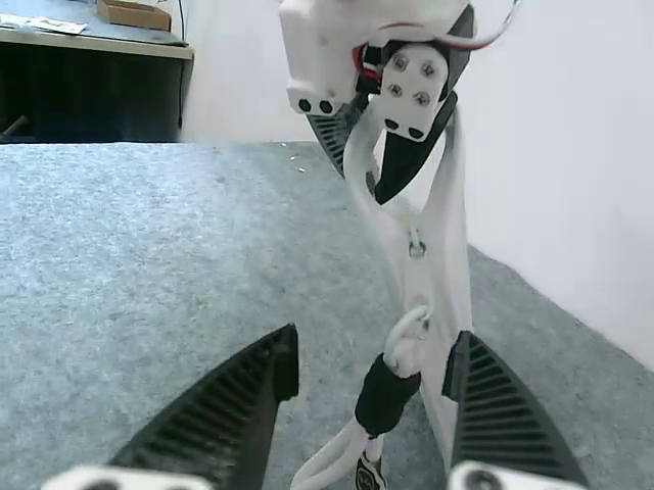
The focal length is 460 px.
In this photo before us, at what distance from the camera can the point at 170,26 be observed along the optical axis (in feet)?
3.79

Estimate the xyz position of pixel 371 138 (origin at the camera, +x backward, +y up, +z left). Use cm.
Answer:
(-19.2, 4.5, -1.4)

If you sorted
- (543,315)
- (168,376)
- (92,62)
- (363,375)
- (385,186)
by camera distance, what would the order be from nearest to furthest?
(385,186), (168,376), (363,375), (543,315), (92,62)

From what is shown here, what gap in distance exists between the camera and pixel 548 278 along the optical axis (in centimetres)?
46.8

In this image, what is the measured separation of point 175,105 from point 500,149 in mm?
891

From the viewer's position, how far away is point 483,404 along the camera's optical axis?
9.5 cm

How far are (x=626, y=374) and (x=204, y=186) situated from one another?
449mm

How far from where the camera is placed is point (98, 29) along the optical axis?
1.06 m

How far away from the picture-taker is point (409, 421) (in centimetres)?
30.1

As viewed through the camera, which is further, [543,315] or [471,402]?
[543,315]

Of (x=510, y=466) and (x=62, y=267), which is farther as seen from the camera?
(x=62, y=267)

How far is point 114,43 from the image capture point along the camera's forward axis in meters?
1.01

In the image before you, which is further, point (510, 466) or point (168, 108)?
point (168, 108)

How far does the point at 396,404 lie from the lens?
0.16 meters

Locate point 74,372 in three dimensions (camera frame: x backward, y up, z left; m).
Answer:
(-0.280, -0.077, 0.159)

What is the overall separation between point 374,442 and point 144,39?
3.701 feet

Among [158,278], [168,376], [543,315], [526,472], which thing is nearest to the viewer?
[526,472]

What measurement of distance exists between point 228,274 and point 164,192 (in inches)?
5.96

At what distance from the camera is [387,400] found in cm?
15.8

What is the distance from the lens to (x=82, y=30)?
102.9 centimetres

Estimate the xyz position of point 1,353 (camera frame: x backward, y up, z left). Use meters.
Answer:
(-0.279, -0.066, 0.204)

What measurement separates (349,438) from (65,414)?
0.585ft

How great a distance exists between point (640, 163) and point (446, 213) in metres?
0.32
